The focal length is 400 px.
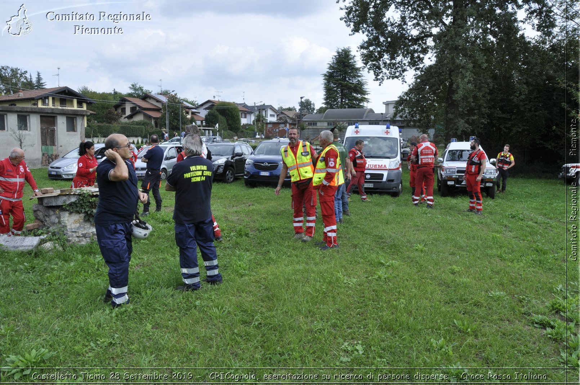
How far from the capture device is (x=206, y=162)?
491cm

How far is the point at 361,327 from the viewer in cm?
402

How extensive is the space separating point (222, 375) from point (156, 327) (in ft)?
3.69

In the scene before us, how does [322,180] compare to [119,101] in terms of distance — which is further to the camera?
[119,101]

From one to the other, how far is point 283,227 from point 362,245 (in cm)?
189

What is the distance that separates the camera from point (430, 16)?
21.0m

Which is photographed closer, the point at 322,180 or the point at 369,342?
the point at 369,342

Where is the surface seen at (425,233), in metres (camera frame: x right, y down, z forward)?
(2.66, 0.80, 7.74)

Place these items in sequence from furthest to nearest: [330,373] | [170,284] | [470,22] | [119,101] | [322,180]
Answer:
[119,101] > [470,22] > [322,180] > [170,284] > [330,373]

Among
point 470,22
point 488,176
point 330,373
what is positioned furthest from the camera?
point 470,22

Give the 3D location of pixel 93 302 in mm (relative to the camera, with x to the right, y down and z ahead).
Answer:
(-2239, 1250, 4504)

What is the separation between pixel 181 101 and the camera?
206ft

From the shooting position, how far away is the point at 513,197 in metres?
13.6

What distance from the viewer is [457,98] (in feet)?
63.3

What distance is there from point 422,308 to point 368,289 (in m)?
0.74

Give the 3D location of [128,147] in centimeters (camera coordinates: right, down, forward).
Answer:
(-184, -51, 451)

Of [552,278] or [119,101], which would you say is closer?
[552,278]

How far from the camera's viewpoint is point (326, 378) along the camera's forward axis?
10.7ft

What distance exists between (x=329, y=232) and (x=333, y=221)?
0.21 metres

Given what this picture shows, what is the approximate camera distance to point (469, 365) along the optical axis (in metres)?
3.38

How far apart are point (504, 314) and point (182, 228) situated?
12.3 ft

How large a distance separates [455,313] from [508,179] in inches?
766

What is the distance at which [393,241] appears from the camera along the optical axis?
7082 mm
